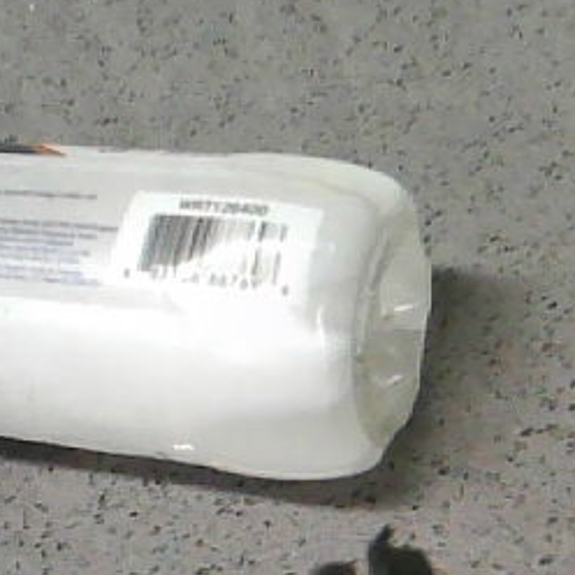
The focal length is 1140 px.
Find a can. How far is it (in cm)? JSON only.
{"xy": [200, 309], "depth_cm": 23.2}
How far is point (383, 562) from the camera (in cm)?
11.4
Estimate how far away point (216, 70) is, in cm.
39.3
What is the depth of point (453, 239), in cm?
32.2
